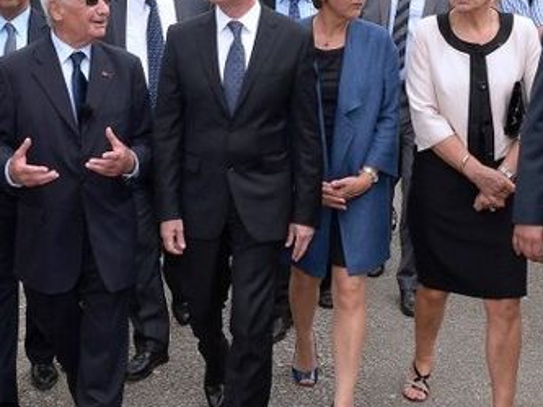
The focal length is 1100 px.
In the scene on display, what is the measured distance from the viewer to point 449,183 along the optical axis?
4872 millimetres

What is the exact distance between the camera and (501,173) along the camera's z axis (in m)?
4.75

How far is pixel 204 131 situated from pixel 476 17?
1319 millimetres

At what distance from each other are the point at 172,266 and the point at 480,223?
1943 millimetres

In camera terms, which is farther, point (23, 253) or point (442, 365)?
point (442, 365)

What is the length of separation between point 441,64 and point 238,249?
122cm

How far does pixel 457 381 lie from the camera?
5610mm

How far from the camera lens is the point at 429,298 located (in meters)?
5.12

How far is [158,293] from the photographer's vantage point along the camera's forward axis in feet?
18.9

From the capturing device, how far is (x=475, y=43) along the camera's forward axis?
4.77m

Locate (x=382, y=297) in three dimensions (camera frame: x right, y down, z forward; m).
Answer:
(0.70, 0.59, 6.99)

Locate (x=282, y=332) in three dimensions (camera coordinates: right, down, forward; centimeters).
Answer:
(6, 73, 627)

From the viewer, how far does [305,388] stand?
218 inches

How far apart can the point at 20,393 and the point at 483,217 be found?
7.99 ft

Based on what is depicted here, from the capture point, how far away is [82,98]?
4.44 meters

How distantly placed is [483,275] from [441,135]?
63cm

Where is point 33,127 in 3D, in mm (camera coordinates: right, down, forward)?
(-946, -302, 4390)

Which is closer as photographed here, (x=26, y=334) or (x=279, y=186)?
(x=279, y=186)

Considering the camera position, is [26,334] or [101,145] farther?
[26,334]

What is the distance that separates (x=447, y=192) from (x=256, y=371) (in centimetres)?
118

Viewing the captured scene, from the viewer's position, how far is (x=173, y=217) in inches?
177
